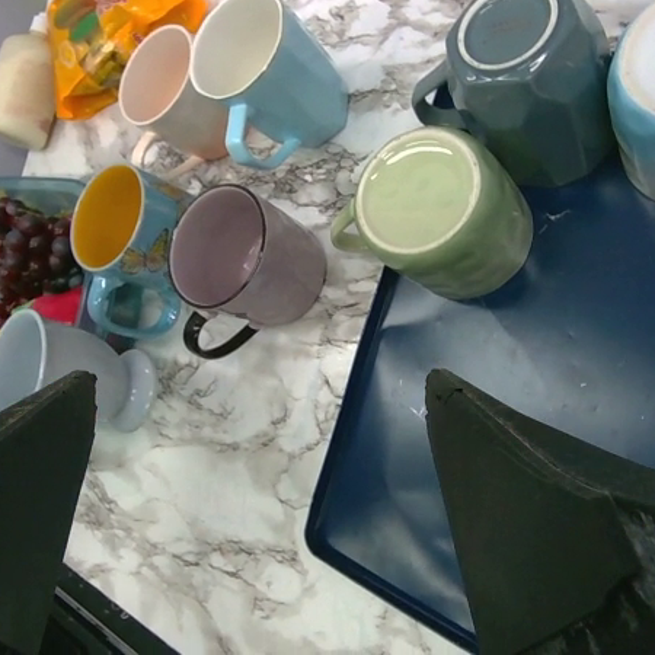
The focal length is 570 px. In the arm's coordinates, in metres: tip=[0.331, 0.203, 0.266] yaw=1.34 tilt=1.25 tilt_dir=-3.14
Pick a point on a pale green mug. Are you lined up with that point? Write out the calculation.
Pale green mug: pixel (434, 210)
Going straight down, the gripper lands at: (508, 438)
Offset right in the image ≈ -0.001 m
Offset up in the image ≈ 0.114 m
Image right, in the arm's axes = (cos(yaw), sin(yaw)) = (cos(1.34), sin(1.34)) = (0.229, 0.973)
Image up, in the arm's axes = (-sin(yaw), cos(yaw)) = (-0.973, 0.229)
Move = offset right * image right + offset up * image up = -0.001 * (0.229, 0.973) + 0.114 * (-0.973, 0.229) = (-0.111, 0.025) m
Target = tip + move = (0.331, 0.203) + (-0.111, 0.025) = (0.220, 0.228) m
Distance to move = sqrt((-0.111)^2 + 0.025^2) = 0.114 m
Lined up (within 0.02 m)? 0.114 >= 0.02, so no
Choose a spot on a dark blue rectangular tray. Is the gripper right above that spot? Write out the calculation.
Dark blue rectangular tray: pixel (613, 341)
Going straight down, the gripper lands at: (508, 438)
Offset right in the image ≈ 0.064 m
Offset up in the image ≈ 0.050 m
Image right, in the arm's axes = (cos(yaw), sin(yaw)) = (cos(1.34), sin(1.34)) = (0.229, 0.973)
Image up, in the arm's axes = (-sin(yaw), cos(yaw)) = (-0.973, 0.229)
Move = offset right * image right + offset up * image up = 0.064 * (0.229, 0.973) + 0.050 * (-0.973, 0.229) = (-0.034, 0.074) m
Target = tip + move = (0.331, 0.203) + (-0.034, 0.074) = (0.297, 0.277) m
Distance to move = sqrt((-0.034)^2 + 0.074^2) = 0.081 m
Lined up (within 0.02 m)? 0.081 >= 0.02, so no
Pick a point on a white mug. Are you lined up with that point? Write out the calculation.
White mug: pixel (26, 348)
Going straight down, the gripper lands at: (508, 438)
Offset right in the image ≈ -0.286 m
Offset up in the image ≈ 0.069 m
Image right, in the arm's axes = (cos(yaw), sin(yaw)) = (cos(1.34), sin(1.34)) = (0.229, 0.973)
Image up, in the arm's axes = (-sin(yaw), cos(yaw)) = (-0.973, 0.229)
Move = offset right * image right + offset up * image up = -0.286 * (0.229, 0.973) + 0.069 * (-0.973, 0.229) = (-0.133, -0.262) m
Target = tip + move = (0.331, 0.203) + (-0.133, -0.262) = (0.198, -0.059) m
Distance to move = sqrt((-0.133)^2 + (-0.262)^2) = 0.294 m
Lined up (within 0.02 m)? 0.294 >= 0.02, so no
